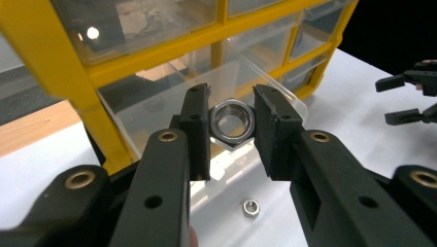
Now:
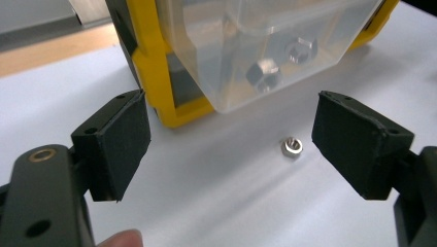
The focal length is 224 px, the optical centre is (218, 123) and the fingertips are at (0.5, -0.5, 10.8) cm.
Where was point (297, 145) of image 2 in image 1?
[255, 207]
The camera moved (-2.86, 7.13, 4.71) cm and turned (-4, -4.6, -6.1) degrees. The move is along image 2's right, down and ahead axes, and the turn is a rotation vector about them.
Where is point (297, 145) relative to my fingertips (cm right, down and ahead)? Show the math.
In image 1: (255, 207)
Lens distortion: small
Without the rotation = (255, 207) rotated by (4, 4.6, 6.1) degrees = (264, 195)
Parallax in y = 195 - 145 = 50 px
Pixels from centre = 195 - 123 = 72 px
Depth = (focal length * move down - pixels from centre * move ahead) / parallax = (224 * 7.13 - 72 * 4.71) / 50 = (1597.12 - 339.12) / 50 = 1258 / 50 = 25.2 cm
Right of the camera = (x - centre x) * depth / focal length = (297 - 218) * 25.2 / 224 = 8.9 cm
Down from the camera = (y - centre y) * depth / focal length = (145 - 123) * 25.2 / 224 = 2.5 cm
Offset = (right, down, depth) - fingertips = (8.9, 2.5, 25.2) - (0.5, -0.5, 10.8) = (8.4, 3.0, 14.4) cm
Would closing now pinch that exact spot? no
